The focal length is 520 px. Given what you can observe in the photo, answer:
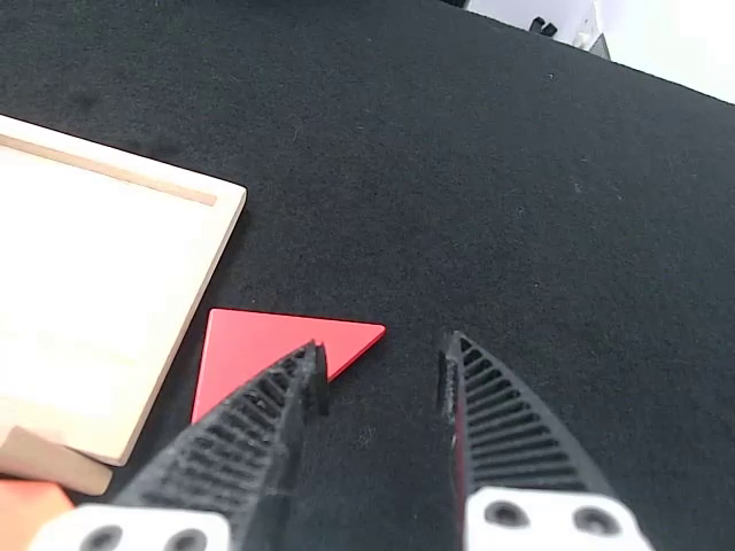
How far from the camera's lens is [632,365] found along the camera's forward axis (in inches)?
9.10

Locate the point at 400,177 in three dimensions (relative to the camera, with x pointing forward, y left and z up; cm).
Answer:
(26.1, -2.0, 4.5)

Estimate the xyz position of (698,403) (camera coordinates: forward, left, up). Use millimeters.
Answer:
(229, -148, -59)

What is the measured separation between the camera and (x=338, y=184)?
0.249 m

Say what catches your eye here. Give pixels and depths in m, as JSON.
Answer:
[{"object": "tray", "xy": [92, 299], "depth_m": 0.191}, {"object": "red triangle", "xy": [258, 349], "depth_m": 0.188}]

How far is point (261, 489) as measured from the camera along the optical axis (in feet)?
0.285

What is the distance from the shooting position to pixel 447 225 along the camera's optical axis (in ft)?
0.822

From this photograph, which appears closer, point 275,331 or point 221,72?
point 275,331

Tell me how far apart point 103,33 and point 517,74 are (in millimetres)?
239

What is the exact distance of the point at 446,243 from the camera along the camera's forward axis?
0.801 feet

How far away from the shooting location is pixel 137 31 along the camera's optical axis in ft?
0.903

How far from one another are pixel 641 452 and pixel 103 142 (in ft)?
0.856

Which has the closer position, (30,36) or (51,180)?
(51,180)

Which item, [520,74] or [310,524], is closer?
[310,524]

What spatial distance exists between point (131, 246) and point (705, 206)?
30.8 centimetres

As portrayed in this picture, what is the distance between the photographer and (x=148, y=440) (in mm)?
172

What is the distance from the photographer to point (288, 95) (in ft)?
0.899

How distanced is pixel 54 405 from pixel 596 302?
0.225 meters
